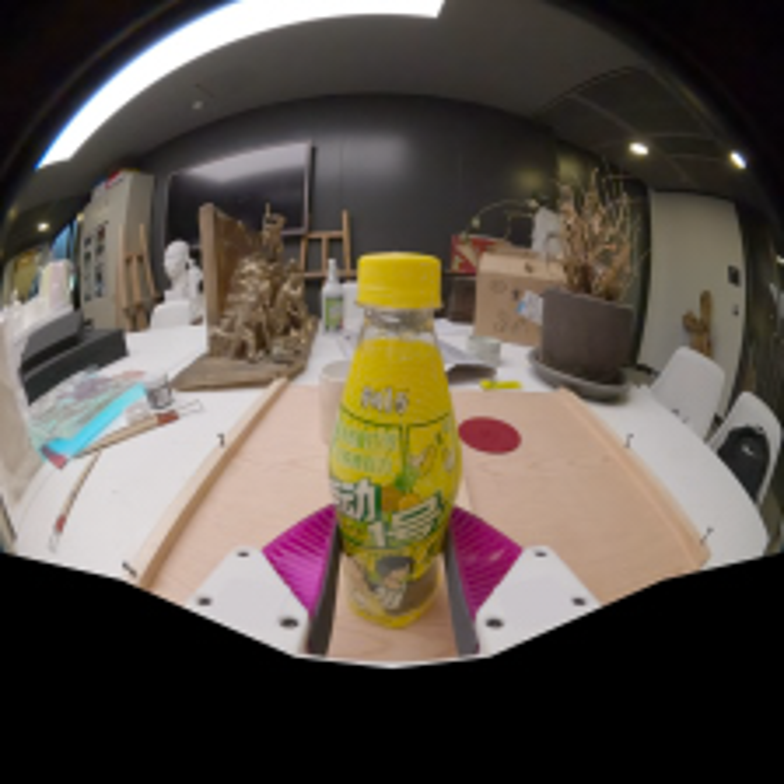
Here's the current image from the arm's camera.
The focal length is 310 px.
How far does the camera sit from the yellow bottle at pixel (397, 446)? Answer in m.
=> 0.107 m from the camera.
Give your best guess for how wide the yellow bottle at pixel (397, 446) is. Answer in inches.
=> It measures about 1.9 in.
